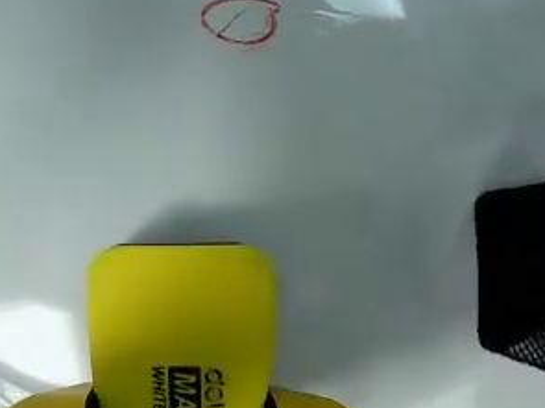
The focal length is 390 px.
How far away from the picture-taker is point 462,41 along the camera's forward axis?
0.16 metres

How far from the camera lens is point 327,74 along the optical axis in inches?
5.70

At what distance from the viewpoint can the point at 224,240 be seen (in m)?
0.13

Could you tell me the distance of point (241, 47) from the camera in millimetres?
138

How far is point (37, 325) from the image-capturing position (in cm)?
11.4

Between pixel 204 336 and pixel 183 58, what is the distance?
0.320 ft

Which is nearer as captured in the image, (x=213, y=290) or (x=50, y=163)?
(x=213, y=290)

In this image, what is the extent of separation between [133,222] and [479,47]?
0.18 m

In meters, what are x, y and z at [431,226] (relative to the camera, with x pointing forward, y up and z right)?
(0.150, -0.008, 0.065)

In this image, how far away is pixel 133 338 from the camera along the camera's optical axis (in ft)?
0.28

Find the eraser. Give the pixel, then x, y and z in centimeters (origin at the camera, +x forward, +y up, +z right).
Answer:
(181, 383), at (8.5, -4.3, -2.0)

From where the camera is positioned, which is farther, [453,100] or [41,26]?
[453,100]

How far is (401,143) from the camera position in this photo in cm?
15.0

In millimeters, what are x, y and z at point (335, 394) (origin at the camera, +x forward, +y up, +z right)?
(137, -72, 27)

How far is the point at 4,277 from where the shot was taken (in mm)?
112

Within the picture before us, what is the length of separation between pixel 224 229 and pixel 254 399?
6.0 cm

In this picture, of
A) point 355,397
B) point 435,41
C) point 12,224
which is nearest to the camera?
point 12,224

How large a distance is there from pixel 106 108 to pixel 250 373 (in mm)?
100
